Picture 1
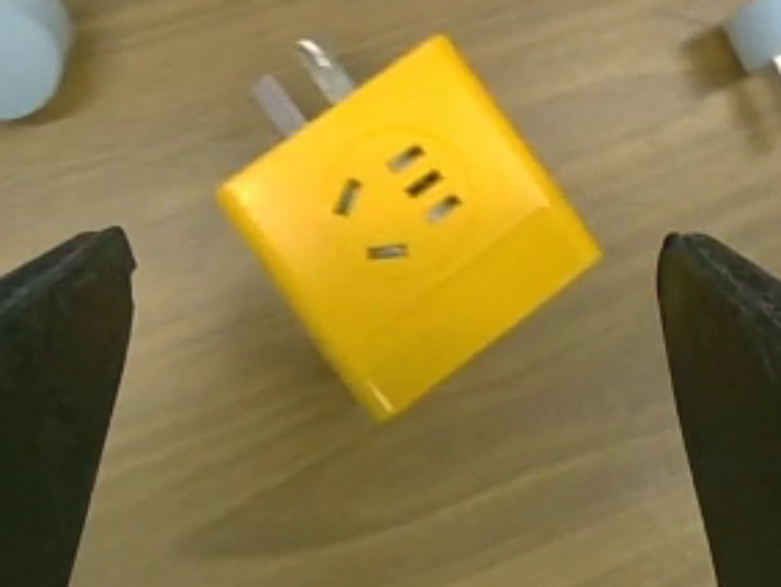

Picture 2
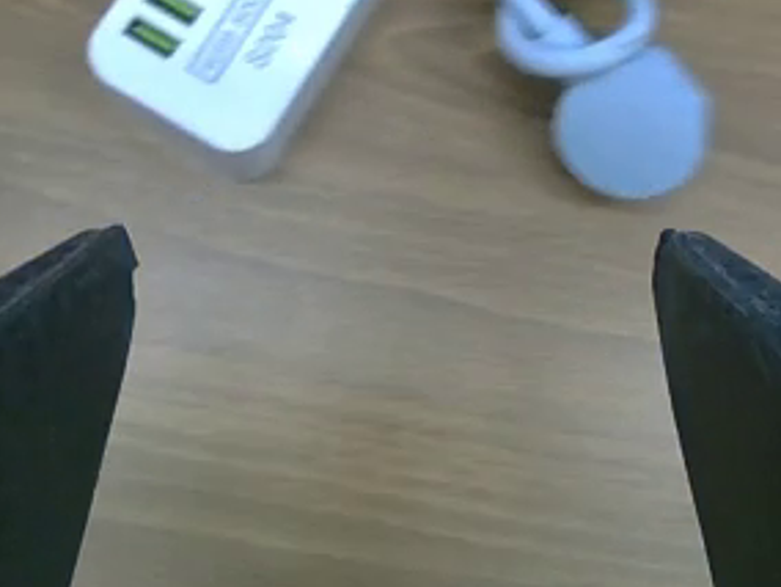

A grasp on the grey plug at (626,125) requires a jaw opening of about 3.8 cm.
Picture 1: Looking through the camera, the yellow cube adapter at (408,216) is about 21.8 cm away.
